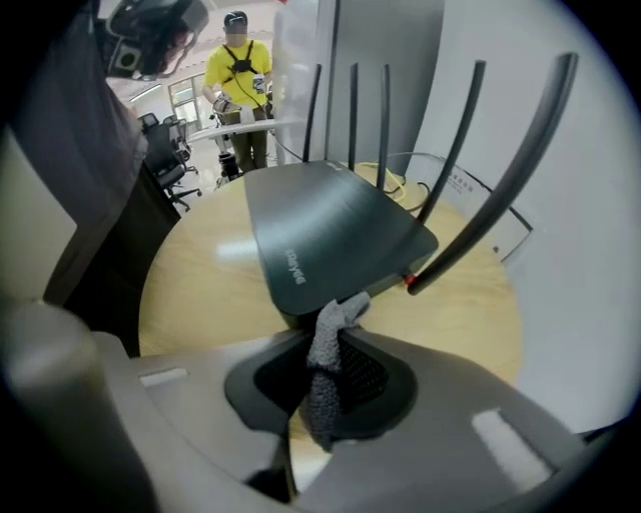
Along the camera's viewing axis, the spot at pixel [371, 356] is 0.063 m out.
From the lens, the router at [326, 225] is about 0.137 m away.
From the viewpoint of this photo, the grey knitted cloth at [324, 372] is 0.082 m away.
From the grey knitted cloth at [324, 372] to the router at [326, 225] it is 0.115 m.
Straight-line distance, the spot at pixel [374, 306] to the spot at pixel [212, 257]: 0.188 m.
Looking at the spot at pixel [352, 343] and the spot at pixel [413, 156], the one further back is the spot at pixel [413, 156].
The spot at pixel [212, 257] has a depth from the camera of 0.160 m.
